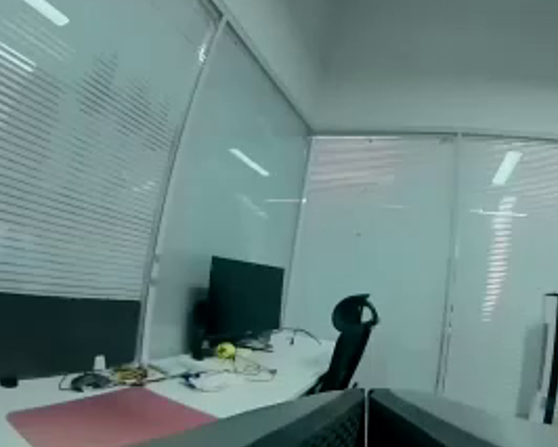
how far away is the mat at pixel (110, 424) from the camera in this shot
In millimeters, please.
about 669 millimeters

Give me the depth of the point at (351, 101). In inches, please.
about 93.1 inches

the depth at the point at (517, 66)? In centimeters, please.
about 181.5 centimeters

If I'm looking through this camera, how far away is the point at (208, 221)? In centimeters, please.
about 155.0 centimeters

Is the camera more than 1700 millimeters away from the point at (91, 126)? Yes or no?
no

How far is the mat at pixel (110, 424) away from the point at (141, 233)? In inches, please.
about 27.7 inches

